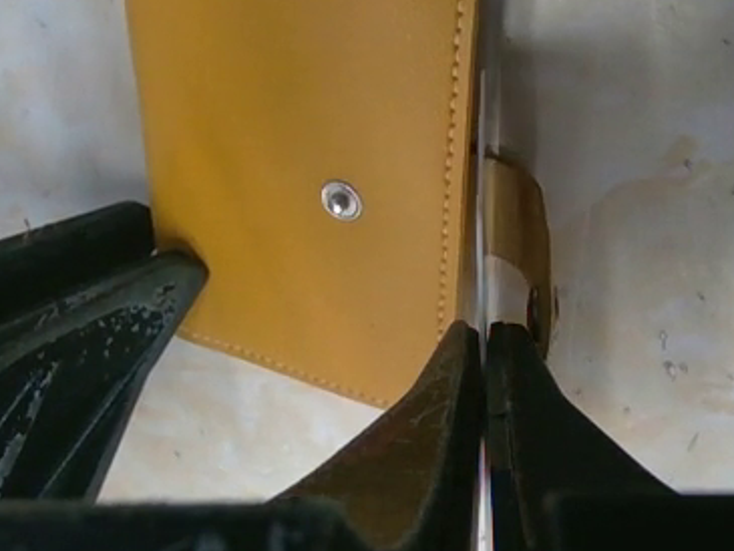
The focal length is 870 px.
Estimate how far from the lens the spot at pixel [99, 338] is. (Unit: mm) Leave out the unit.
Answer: 195
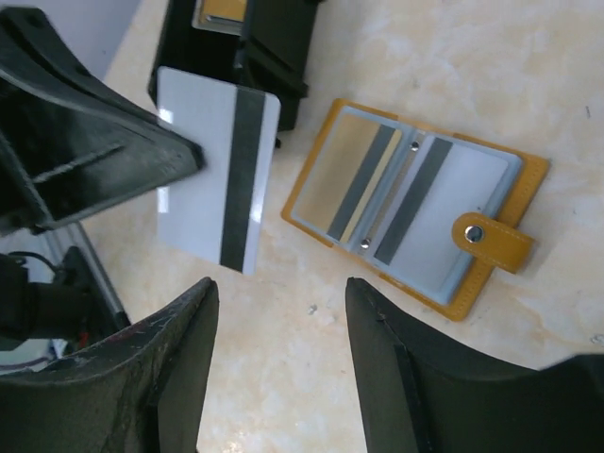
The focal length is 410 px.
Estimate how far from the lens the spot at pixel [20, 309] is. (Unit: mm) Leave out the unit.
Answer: 399
